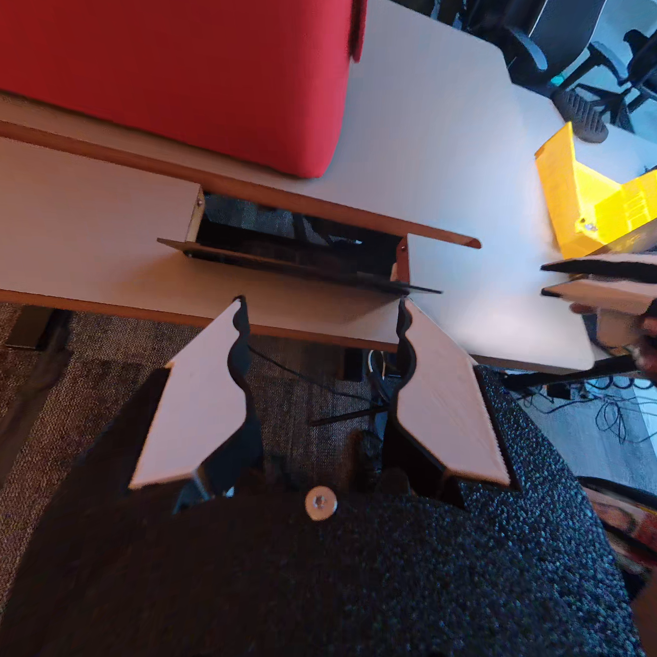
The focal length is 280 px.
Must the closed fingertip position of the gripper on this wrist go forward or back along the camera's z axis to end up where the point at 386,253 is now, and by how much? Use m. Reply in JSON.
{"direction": "forward", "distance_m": 0.278}

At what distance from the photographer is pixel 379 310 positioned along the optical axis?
313 mm

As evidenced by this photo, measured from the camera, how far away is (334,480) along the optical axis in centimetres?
93.6

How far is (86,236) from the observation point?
0.848 ft

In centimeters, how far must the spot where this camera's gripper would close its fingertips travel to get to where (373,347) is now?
17.4

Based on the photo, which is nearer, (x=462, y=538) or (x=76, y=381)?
(x=462, y=538)

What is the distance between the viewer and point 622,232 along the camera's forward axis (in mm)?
548

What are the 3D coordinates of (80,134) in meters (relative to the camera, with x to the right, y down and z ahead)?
(-0.261, -0.205, 0.291)

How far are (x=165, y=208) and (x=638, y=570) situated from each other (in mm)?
581

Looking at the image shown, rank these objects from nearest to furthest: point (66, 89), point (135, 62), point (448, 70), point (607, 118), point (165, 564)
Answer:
1. point (165, 564)
2. point (135, 62)
3. point (66, 89)
4. point (448, 70)
5. point (607, 118)

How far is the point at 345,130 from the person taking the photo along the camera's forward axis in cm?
40.0

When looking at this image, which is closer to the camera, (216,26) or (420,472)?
(420,472)

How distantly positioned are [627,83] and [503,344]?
3671 mm

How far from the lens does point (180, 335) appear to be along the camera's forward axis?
37.97 inches

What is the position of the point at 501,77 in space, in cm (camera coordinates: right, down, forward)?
(36.6, -53.1, 58.4)

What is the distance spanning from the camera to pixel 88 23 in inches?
8.47

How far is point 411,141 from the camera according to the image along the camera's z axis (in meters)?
0.43

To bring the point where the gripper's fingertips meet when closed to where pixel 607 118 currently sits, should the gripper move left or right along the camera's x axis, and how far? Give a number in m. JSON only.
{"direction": "right", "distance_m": 2.417}

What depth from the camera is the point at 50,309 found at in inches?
33.94

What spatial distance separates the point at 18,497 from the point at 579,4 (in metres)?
2.46

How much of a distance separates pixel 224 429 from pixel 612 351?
2.147ft

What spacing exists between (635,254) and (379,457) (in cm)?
87.2

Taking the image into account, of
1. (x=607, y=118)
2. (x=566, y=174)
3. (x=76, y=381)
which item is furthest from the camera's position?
(x=607, y=118)

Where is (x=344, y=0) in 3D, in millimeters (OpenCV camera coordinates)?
(12, -247, 207)

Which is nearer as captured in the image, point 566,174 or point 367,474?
point 566,174

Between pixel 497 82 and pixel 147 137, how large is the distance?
681 millimetres

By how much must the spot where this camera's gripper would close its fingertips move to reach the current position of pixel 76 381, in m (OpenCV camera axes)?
(-0.770, 0.177, 0.688)
